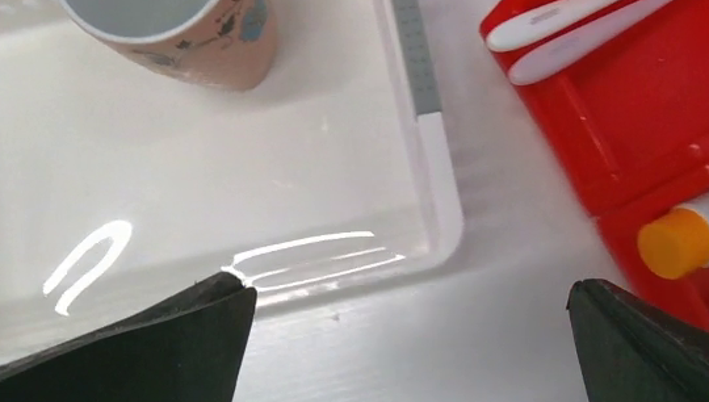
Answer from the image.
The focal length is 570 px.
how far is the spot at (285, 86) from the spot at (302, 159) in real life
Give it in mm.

Around 45mm.

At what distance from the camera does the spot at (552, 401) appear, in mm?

Around 291mm.

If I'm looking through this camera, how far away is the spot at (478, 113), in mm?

Around 323mm.

